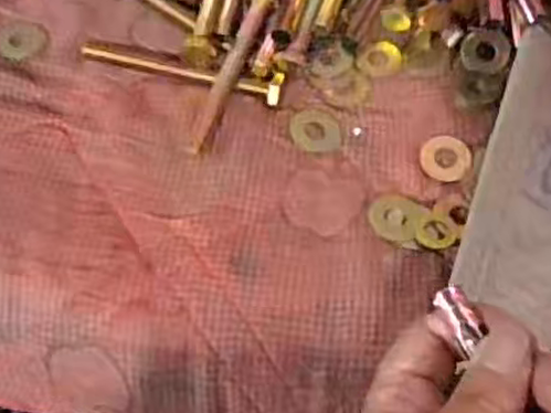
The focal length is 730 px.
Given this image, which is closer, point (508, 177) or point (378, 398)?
point (378, 398)

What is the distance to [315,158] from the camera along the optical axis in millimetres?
346

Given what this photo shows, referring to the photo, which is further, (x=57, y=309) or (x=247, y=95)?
(x=247, y=95)

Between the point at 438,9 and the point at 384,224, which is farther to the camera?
the point at 438,9

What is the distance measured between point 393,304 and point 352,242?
3.4 centimetres

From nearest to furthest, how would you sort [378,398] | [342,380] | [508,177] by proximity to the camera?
1. [378,398]
2. [342,380]
3. [508,177]

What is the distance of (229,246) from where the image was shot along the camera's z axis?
31.9 cm

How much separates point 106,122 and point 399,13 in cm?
15.9

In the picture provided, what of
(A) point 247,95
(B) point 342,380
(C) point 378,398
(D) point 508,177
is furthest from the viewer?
(A) point 247,95

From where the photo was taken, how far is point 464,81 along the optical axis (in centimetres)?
36.9

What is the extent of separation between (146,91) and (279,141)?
72mm

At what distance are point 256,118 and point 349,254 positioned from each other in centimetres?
8.4

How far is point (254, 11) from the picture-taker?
0.374 m

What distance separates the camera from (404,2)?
376 mm

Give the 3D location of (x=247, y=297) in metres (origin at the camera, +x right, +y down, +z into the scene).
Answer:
(-0.012, 0.038, 0.308)

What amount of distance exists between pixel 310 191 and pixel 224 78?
0.235 feet

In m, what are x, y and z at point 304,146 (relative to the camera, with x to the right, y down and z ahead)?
(0.014, -0.029, 0.349)

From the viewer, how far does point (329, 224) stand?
326mm

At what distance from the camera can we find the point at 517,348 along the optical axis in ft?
0.754

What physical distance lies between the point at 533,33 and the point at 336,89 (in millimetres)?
101

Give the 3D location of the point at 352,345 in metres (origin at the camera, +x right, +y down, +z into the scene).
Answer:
(0.031, 0.056, 0.295)

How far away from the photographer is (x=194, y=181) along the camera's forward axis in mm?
334

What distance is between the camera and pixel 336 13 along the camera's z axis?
14.86 inches
